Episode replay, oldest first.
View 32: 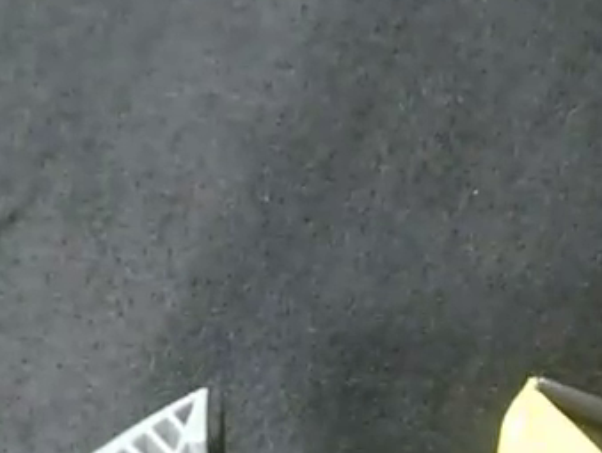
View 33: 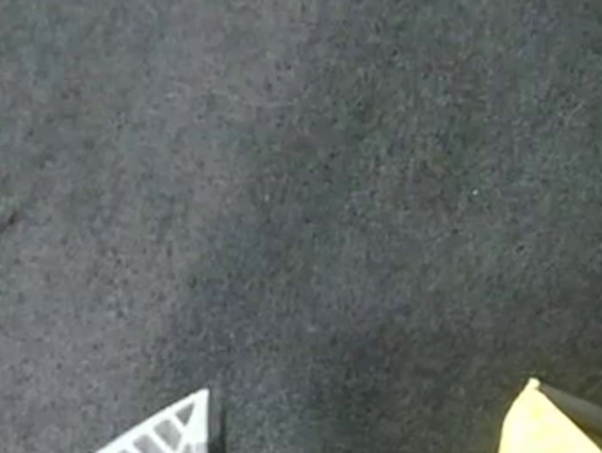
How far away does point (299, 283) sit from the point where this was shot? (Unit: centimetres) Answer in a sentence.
The depth of point (299, 283) is 15.4 cm.
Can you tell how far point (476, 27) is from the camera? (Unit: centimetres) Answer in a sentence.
Judging by eye, point (476, 27) is 15.5 cm from the camera.
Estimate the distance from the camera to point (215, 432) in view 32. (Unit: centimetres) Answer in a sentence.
Point (215, 432) in view 32 is at a depth of 11.7 cm.
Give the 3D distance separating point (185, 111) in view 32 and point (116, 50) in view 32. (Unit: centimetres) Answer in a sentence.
Point (116, 50) in view 32 lies at a distance from point (185, 111) in view 32 of about 1.7 cm.
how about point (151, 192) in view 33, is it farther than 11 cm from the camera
yep
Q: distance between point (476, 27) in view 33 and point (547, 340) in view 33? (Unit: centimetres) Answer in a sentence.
distance from point (476, 27) in view 33 to point (547, 340) in view 33 is roughly 6.0 cm
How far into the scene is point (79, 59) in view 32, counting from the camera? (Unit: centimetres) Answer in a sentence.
From the lens, point (79, 59) in view 32 is about 15.2 cm away.
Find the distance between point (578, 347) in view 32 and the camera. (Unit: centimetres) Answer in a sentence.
The estimated depth of point (578, 347) in view 32 from the camera is 15.5 cm.
